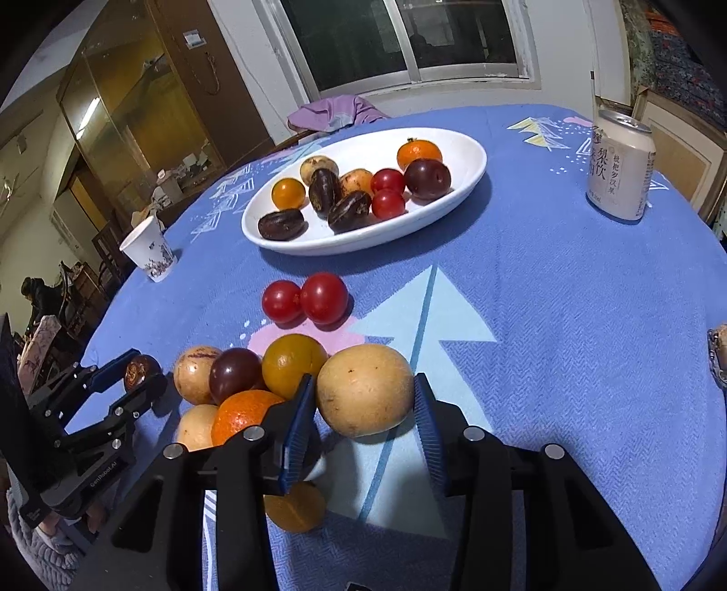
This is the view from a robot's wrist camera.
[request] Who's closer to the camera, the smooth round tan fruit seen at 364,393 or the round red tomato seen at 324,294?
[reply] the smooth round tan fruit
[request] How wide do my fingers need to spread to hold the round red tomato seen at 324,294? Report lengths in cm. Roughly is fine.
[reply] 3 centimeters
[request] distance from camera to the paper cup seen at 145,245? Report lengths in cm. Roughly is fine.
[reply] 30 centimeters
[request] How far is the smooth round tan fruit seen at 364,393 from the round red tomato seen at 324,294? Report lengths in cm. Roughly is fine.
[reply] 8 centimeters
